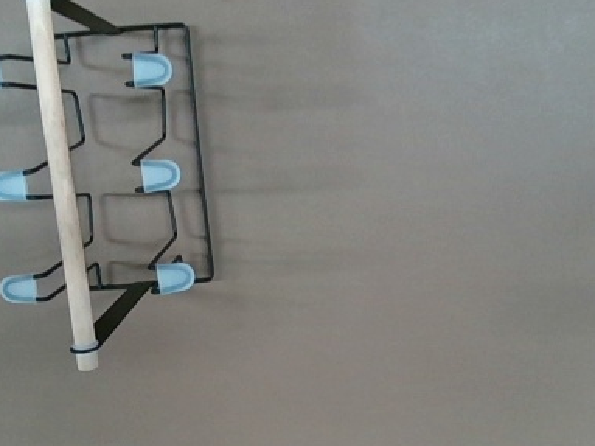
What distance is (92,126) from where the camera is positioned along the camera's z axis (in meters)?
0.53

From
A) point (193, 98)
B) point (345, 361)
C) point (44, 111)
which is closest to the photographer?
point (44, 111)

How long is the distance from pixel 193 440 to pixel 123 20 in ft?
1.30

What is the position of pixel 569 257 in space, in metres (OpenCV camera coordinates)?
(0.249, 0.032, 0.561)

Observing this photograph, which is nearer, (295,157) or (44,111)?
(44,111)

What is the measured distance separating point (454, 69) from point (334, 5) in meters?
0.12

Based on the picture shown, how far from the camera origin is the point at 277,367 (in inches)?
22.57

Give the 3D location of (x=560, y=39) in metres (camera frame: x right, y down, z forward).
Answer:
(0.223, -0.156, 0.527)

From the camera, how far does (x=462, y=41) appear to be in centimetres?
52.5

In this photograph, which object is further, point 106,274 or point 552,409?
point 552,409

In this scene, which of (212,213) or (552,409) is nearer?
(212,213)

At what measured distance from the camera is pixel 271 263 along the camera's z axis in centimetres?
55.5

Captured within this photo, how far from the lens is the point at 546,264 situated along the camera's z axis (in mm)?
562

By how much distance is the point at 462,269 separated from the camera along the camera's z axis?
0.56 metres

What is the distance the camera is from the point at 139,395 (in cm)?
57.5

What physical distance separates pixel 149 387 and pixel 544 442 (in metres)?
0.39

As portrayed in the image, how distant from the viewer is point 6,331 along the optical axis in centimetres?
56.0

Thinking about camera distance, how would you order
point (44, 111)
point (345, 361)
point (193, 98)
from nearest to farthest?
1. point (44, 111)
2. point (193, 98)
3. point (345, 361)

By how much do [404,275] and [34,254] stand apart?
1.127 ft

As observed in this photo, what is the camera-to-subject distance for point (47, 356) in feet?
1.85

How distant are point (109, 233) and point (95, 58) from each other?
155 mm

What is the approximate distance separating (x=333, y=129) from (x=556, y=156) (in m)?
0.20

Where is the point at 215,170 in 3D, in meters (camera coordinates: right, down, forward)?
(-0.074, -0.047, 0.539)
